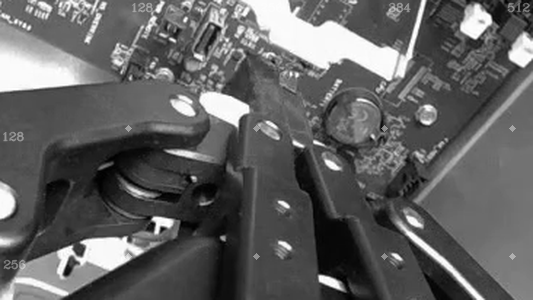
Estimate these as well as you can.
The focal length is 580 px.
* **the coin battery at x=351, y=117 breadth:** 22 millimetres
